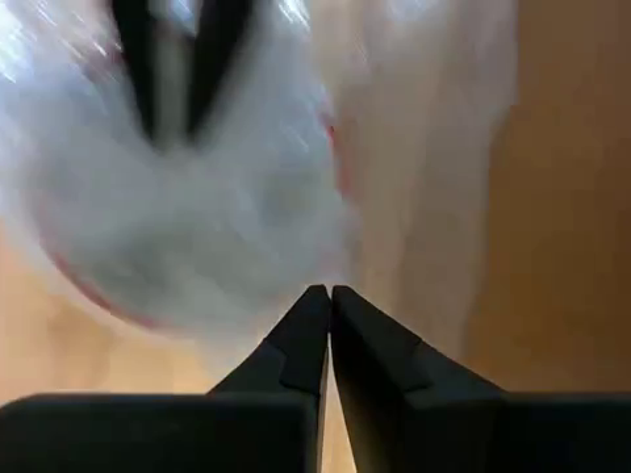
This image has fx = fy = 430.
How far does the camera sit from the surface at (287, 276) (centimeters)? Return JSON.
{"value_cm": 20.2}
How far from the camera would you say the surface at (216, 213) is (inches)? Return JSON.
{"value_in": 7.6}
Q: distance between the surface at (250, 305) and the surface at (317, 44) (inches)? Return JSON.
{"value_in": 5.1}
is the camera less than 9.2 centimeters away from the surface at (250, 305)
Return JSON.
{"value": false}
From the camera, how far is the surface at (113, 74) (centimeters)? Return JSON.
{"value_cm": 18.0}
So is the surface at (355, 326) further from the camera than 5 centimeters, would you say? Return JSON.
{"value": true}
